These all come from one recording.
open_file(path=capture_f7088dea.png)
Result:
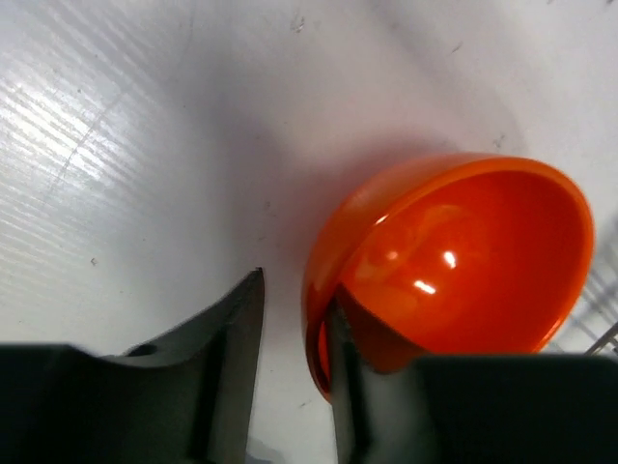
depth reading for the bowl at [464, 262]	7 inches
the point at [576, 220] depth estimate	6 inches
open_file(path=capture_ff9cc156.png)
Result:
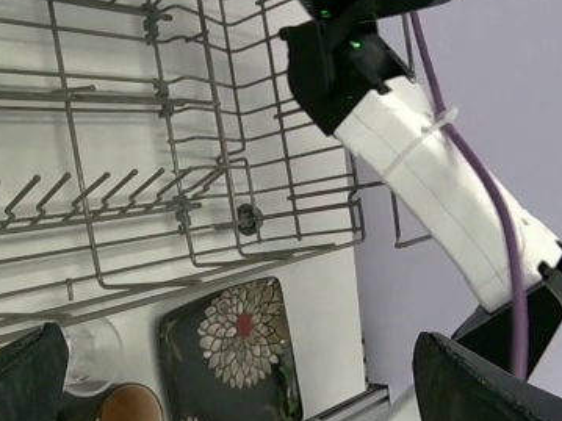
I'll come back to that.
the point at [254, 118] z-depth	29 inches
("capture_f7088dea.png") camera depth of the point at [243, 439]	4 inches
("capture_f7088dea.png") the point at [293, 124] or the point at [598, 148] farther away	the point at [598, 148]
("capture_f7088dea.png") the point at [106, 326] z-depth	6 inches
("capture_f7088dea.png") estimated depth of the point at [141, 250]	6 inches
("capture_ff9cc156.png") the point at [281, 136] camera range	29 inches
